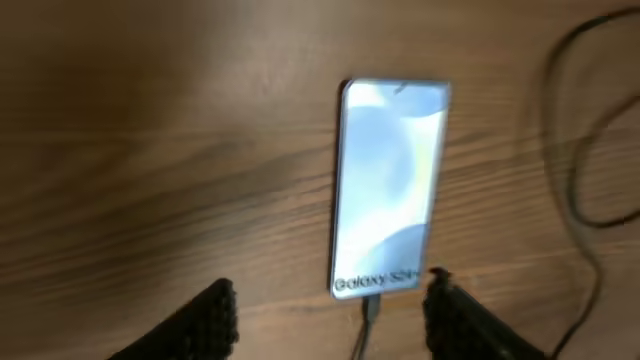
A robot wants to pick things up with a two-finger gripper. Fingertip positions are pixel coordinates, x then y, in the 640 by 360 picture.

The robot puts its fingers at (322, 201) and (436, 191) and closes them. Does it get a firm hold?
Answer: Yes

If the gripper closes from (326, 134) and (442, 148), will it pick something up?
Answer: Yes

